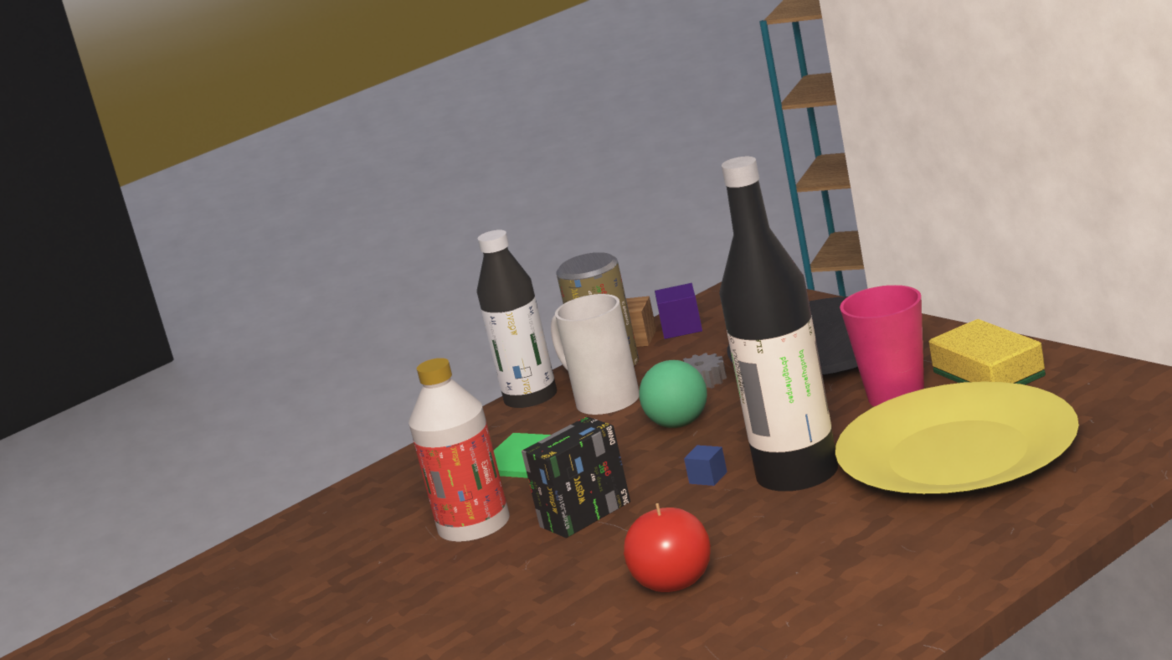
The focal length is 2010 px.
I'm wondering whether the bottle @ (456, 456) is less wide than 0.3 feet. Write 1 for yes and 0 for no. 1
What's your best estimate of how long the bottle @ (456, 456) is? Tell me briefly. Approximately 0.6 feet.
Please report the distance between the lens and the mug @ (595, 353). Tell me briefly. Close to 6.6 feet.
